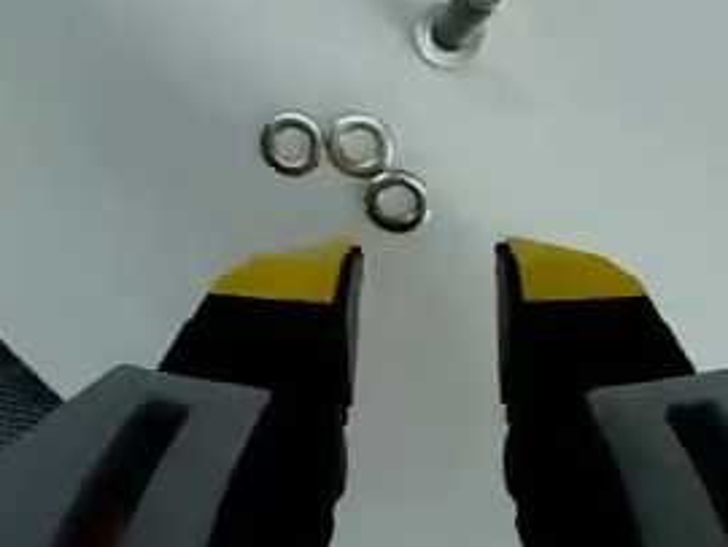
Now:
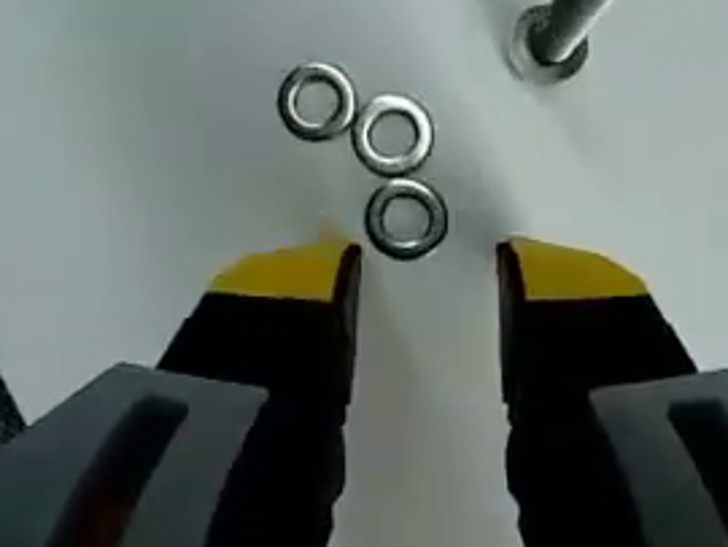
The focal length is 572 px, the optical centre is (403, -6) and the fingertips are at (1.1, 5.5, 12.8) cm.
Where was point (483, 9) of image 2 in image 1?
[388, 21]
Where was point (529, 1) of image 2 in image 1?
[425, 0]
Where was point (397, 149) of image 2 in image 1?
[368, 154]
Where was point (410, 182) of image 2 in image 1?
[392, 174]
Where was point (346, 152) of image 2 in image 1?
[329, 169]
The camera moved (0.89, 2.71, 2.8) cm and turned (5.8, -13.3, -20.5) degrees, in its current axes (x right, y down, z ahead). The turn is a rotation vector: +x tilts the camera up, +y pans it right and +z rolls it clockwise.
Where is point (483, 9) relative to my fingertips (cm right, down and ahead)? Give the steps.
In image 1: (388, 21)
Lens distortion: small
Corrected for the turn = (388, 21) rotated by (-5.8, 13.3, 20.5) degrees = (501, 96)
Shift in y = 96 - 9 = 87 px
Pixels from centre = 96 - (-6) = 102 px
Depth = (focal length * move down - pixels from centre * move ahead) / shift = (572 * 2.71 - 102 * 2.8) / 87 = (1550.12 - 285.6) / 87 = 1264.52 / 87 = 14.5 cm
Right of the camera = (x - centre x) * depth / focal length = (483 - 403) * 14.5 / 572 = 2.0 cm
Down from the camera = (y - centre y) * depth / focal length = (9 - (-6)) * 14.5 / 572 = 0.4 cm
Offset = (right, down, depth) - fingertips = (2.0, 0.4, 14.5) - (1.1, 5.5, 12.8) = (0.9, -5.1, 1.7) cm
Would the fingertips close on that exact spot? no
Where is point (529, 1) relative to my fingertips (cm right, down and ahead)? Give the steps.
In image 1: (425, 0)
Lens distortion: small
Corrected for the turn = (425, 0) rotated by (-5.8, 13.3, 20.5) degrees = (545, 90)
Shift in y = 90 - 1 = 89 px
Pixels from centre = 90 - (-6) = 96 px
Depth = (focal length * move down - pixels from centre * move ahead) / shift = (572 * 2.71 - 96 * 2.8) / 89 = (1550.12 - 268.8) / 89 = 1281.32 / 89 = 14.4 cm
Right of the camera = (x - centre x) * depth / focal length = (529 - 403) * 14.4 / 572 = 3.2 cm
Down from the camera = (y - centre y) * depth / focal length = (1 - (-6)) * 14.4 / 572 = 0.2 cm
Offset = (right, down, depth) - fingertips = (3.2, 0.2, 14.4) - (1.1, 5.5, 12.8) = (2.1, -5.3, 1.6) cm
Would the fingertips close on that exact spot? no
